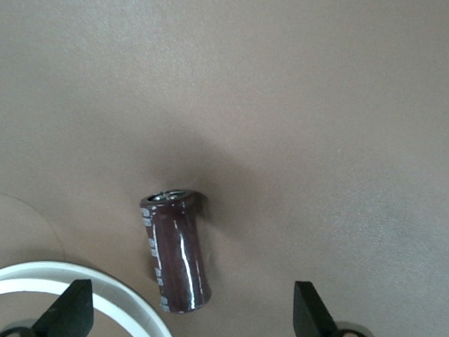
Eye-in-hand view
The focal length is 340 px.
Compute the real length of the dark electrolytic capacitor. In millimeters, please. 64 mm
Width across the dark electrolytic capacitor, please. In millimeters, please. 25 mm
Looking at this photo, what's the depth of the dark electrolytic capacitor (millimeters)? 174 mm
